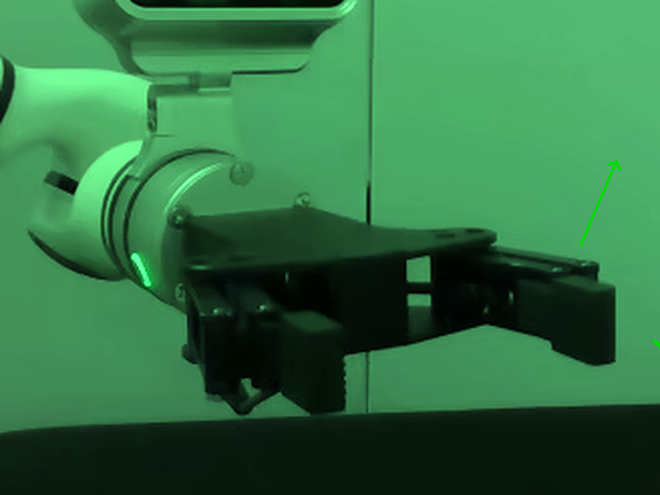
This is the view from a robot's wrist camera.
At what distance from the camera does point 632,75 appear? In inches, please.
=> 30.4 in
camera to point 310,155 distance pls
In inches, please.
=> 29.9 in
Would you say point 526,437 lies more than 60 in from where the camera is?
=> nope
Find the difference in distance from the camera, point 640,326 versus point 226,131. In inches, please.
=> 15.0 in
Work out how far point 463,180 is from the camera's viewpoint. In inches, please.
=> 30.6 in
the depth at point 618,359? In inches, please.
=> 32.7 in
